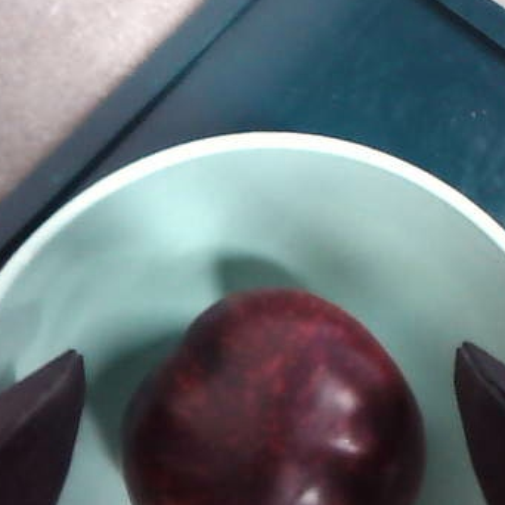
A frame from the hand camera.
- Which way should you move, and how far in each direction, so you point directly at the plum located at 276,426?
- That's 0 mm to the left and 8 mm down.
- Distance of the plum located at 276,426 from the lens?
- About 120 mm from the camera.
